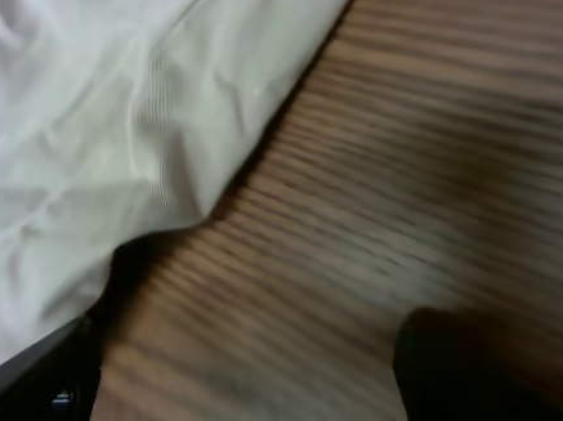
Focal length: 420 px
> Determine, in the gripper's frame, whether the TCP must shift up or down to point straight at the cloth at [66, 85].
up
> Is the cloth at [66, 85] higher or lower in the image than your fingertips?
higher
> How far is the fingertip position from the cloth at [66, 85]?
approximately 11.3 cm
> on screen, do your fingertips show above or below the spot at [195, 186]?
below
